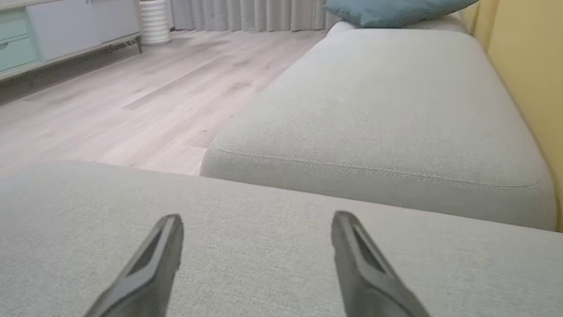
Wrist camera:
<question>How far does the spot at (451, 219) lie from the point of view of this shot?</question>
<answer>0.39 meters</answer>
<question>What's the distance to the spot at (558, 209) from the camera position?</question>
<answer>0.55 meters</answer>
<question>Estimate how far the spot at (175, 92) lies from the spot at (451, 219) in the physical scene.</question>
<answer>1.93 meters</answer>
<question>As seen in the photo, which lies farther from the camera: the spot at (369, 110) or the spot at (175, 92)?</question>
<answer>the spot at (175, 92)</answer>
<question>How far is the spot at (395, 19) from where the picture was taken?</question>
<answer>1.52 meters</answer>
